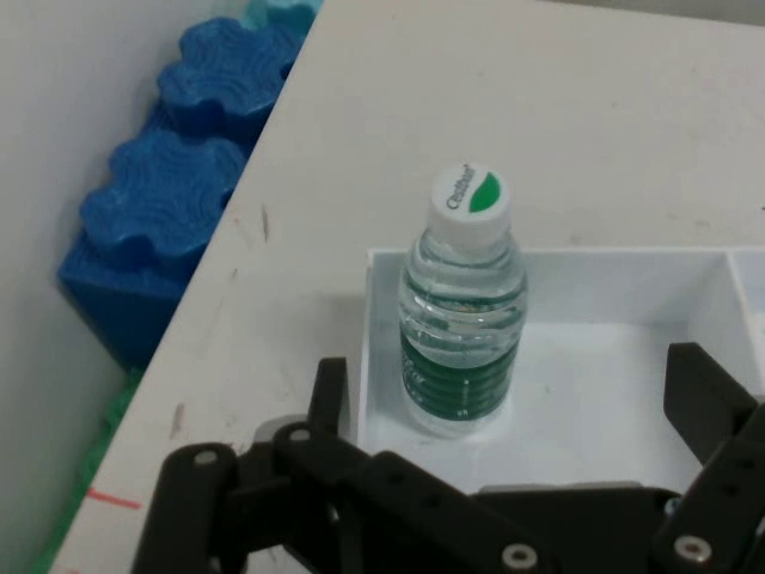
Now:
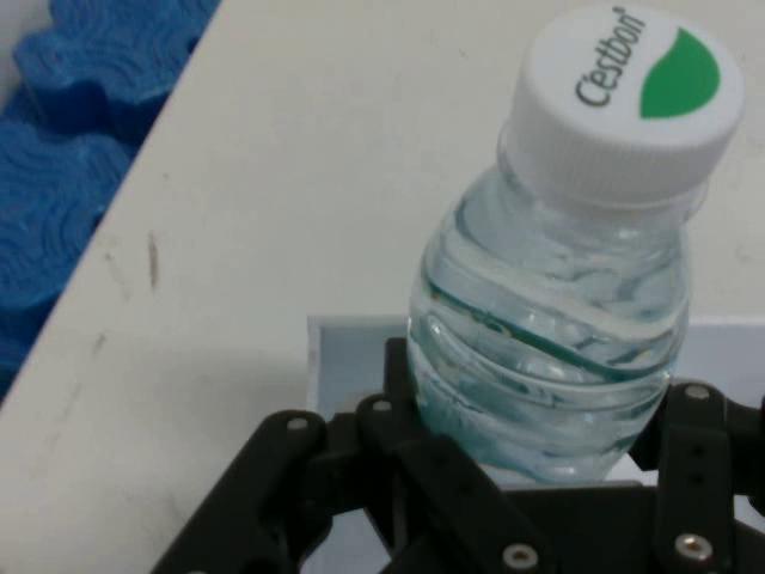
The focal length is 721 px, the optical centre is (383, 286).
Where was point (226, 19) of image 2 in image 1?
[309, 53]
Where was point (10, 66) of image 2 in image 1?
[152, 87]
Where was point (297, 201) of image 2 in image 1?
[359, 183]
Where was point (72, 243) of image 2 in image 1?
[208, 213]
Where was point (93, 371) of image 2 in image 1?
[231, 292]
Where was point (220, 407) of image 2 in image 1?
[311, 314]
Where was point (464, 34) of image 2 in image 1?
[483, 59]
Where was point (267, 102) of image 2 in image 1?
[338, 113]
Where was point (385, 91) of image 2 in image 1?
[423, 104]
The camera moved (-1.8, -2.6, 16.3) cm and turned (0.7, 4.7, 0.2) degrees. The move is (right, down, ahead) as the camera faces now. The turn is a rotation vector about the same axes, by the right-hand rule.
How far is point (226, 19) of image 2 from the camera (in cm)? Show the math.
In image 1: (309, 53)
Lens distortion: small
With the camera's turn undone = (309, 53) rotated by (-0.7, -4.7, -0.2) degrees = (248, 60)
Disparity in y = 60 - 19 = 41 px
Pixels from centre = 60 - 286 = -226 px
Depth = (focal length × move down - pixels from centre × move ahead) / disparity = (721 × (-2.6) - (-226) × 16.3) / 41 = (-1874.6 - (-3683.8)) / 41 = 1809.2 / 41 = 44.1 cm
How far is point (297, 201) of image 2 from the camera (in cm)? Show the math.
In image 1: (359, 183)
Lens distortion: small
With the camera's turn undone = (359, 183) rotated by (-0.7, -4.7, -0.2) degrees = (299, 192)
Disparity in y = 192 - 201 = -9 px, too small to triangulate
Depth ≈ 36.7 cm
